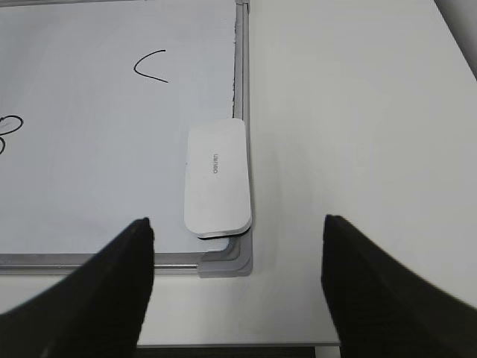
Prompt: How far is it, along the gripper's heading, from the fingertips to the white eraser seen at [218, 210]? Answer in inches. No need to be exact. Tell me briefly.
Response: Still 7in.

Prompt: Is the white eraser seen at [218, 210] to the gripper's left or to its right? Tell me briefly.
Response: left

